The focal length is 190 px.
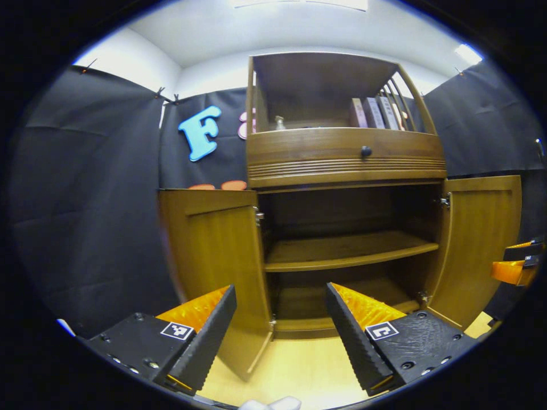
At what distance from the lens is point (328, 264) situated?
405mm

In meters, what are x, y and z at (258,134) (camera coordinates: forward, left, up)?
(0.409, 0.038, 0.194)

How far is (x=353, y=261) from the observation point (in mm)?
399

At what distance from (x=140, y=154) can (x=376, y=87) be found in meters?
1.167

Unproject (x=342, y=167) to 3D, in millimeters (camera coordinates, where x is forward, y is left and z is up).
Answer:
(387, -157, 99)

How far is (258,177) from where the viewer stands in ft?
1.336

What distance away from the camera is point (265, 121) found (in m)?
0.637

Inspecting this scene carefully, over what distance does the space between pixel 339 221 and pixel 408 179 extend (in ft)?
1.286

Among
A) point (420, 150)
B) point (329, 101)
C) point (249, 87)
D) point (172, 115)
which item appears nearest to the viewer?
point (420, 150)

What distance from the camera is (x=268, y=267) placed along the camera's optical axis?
16.63 inches

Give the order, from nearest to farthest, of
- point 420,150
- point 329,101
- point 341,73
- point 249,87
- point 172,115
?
1. point 420,150
2. point 249,87
3. point 341,73
4. point 329,101
5. point 172,115

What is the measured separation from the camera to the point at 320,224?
0.729 metres

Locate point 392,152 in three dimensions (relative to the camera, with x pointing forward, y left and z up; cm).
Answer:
(36.6, -29.4, 15.0)

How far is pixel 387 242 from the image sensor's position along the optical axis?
49.3cm

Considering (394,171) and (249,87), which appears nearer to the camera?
(394,171)

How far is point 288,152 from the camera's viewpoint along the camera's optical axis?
0.401 m

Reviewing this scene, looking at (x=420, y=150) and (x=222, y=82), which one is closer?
(x=420, y=150)

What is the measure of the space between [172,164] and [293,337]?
1.062m

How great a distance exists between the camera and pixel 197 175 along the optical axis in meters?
0.883

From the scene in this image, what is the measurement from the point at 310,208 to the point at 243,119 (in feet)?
2.079

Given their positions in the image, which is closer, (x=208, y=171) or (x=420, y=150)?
(x=420, y=150)

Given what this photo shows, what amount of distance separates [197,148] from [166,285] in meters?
0.836

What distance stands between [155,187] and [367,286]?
3.770 feet
